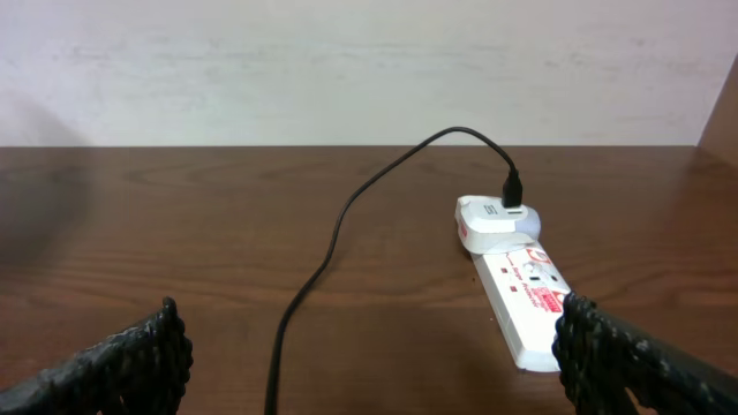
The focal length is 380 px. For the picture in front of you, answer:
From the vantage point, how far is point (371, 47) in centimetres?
54.2

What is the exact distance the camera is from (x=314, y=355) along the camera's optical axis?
0.281 m

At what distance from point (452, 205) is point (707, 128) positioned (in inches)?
19.05

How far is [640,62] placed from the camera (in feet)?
1.819

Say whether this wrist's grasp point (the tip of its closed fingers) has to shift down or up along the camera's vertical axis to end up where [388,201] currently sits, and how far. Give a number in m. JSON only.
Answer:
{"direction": "up", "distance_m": 0.041}

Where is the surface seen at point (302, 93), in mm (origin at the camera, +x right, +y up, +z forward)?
(-97, 173, 577)

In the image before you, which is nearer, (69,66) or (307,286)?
(307,286)

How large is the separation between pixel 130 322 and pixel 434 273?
267 millimetres

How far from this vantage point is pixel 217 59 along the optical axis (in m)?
0.548

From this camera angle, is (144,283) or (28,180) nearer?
(144,283)

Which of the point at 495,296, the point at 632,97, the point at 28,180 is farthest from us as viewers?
the point at 632,97

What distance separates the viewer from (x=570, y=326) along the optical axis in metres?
0.085

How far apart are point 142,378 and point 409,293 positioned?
0.275 metres

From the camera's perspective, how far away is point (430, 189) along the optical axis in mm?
498

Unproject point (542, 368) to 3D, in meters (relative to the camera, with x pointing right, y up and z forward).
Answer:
(0.127, -0.116, 0.265)

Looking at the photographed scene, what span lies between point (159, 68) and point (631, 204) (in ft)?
2.218

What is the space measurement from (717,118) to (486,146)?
353 mm

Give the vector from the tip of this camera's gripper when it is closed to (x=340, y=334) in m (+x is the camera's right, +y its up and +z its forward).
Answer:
(-0.019, -0.068, 0.203)

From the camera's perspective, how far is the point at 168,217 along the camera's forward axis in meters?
0.442

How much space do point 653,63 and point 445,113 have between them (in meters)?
0.313

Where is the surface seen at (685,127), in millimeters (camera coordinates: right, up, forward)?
(524, 128, 606)

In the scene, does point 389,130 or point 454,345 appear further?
point 389,130

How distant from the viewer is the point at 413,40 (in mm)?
538

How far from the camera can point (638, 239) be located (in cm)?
40.3

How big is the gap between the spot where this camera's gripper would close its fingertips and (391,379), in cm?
19.2

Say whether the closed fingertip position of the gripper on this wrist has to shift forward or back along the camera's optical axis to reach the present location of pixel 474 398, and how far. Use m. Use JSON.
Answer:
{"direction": "forward", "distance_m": 0.157}

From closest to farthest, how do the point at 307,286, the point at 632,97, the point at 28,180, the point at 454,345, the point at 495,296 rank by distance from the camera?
1. the point at 454,345
2. the point at 495,296
3. the point at 307,286
4. the point at 28,180
5. the point at 632,97
